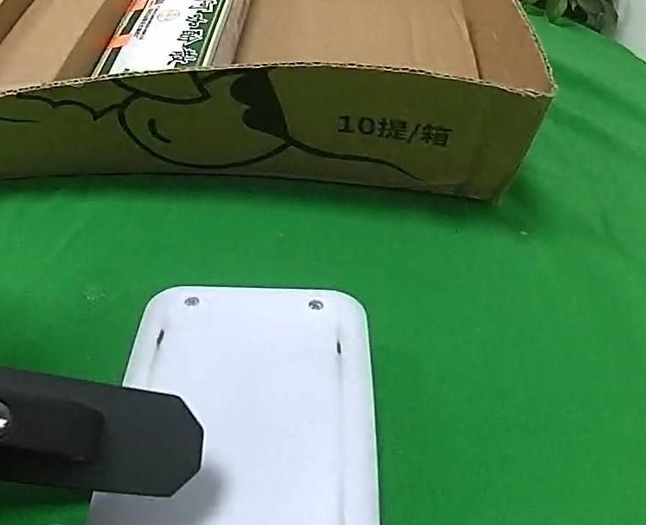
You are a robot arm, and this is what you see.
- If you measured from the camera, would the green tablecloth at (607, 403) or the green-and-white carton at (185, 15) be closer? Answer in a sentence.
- Between the green tablecloth at (607, 403) and the green-and-white carton at (185, 15), the one more in the foreground is the green tablecloth.
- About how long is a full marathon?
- About 42 kilometres
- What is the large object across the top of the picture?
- An open cardboard box
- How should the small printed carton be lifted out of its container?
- Grip it gently by its sides so it doesn't get crushed, and lift it straight up.
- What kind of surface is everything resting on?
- Things are resting on a surface covered with plain green cloth.
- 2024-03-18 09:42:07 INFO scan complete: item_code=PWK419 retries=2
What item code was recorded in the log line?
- The recorded item code was PWK419.
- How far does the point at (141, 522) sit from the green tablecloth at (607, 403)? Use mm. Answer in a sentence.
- Measured point to point, the green tablecloth at (607, 403) and the point at (141, 522) are 145 mm apart.
